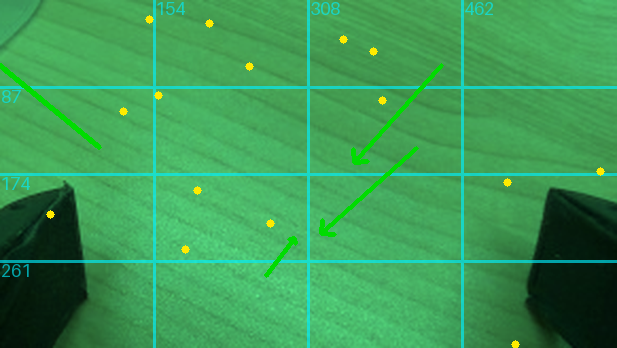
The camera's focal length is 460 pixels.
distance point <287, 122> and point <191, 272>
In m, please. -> 0.044
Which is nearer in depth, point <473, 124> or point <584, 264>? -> point <584, 264>
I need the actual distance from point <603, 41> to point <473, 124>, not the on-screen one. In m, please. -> 0.050
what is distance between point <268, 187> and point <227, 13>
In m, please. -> 0.056
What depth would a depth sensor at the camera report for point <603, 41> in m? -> 0.137
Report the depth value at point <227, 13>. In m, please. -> 0.131
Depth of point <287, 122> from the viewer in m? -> 0.116
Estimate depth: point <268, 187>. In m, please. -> 0.108
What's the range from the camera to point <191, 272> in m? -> 0.097
